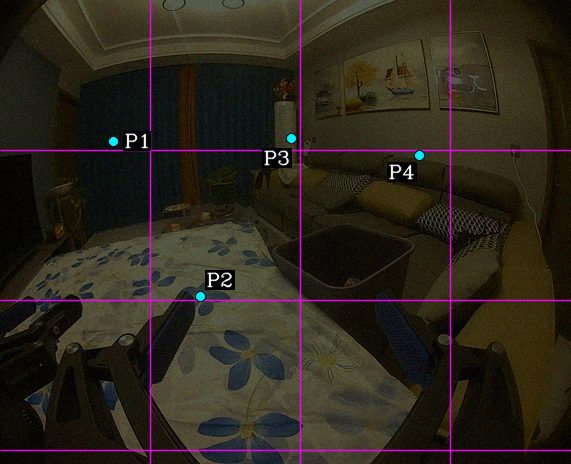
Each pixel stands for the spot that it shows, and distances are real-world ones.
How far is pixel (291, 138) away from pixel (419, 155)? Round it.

2.1 meters

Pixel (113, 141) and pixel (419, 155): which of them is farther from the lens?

pixel (113, 141)

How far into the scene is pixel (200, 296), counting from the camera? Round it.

0.3 meters

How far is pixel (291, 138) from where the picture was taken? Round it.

3.3 meters

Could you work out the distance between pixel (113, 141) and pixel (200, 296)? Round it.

3.4 meters

